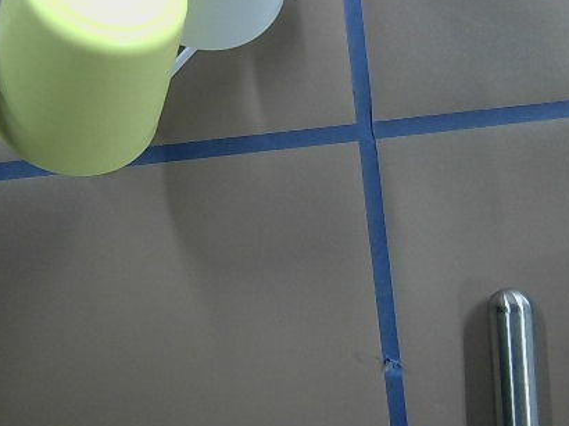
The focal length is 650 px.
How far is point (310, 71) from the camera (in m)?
0.363
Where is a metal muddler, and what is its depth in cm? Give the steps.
Position in the image: (518, 419)
Edge pixels: (498, 425), (540, 422)
Size in the image = sqrt((540 - 498)^2 + (425 - 422)^2) = 42 px
Physical size ≈ 2.2 cm
Depth = focal length * physical size / size in the image = 650 * 2.2 / 42 = 34.0 cm
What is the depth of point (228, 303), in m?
0.363
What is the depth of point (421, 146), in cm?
36.5
